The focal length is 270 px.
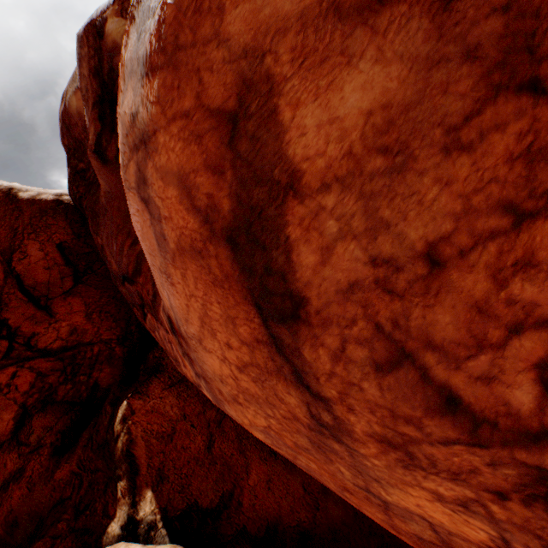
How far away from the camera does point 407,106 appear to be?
2340 mm

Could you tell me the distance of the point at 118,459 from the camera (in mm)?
8148

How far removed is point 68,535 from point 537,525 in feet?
35.2

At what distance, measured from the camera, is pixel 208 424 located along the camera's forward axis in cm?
902

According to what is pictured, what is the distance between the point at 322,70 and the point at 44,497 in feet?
41.9

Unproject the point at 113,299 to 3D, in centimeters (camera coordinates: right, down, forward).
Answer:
(-764, 120, 1305)

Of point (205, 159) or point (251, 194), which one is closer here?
point (251, 194)

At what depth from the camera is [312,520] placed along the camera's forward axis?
741 centimetres

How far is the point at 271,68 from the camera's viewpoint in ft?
8.00

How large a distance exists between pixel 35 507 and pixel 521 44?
13.8 m

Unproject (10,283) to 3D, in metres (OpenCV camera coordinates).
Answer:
(-10.45, 0.39, 10.88)

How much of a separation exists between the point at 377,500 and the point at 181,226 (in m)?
3.86

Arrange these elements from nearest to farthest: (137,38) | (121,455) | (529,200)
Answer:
(529,200)
(137,38)
(121,455)

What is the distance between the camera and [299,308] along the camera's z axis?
7.78 ft

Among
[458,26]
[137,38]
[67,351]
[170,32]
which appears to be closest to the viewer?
[458,26]

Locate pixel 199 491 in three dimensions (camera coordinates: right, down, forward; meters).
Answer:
(-2.11, 6.13, 7.71)

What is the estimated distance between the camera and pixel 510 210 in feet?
5.97

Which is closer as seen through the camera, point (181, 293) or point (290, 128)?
point (290, 128)

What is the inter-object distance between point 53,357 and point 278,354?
40.9ft

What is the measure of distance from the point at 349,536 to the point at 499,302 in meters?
8.93

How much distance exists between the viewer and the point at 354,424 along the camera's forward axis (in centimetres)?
245

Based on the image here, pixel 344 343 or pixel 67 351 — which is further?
pixel 67 351

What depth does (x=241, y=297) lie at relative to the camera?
2.61 meters
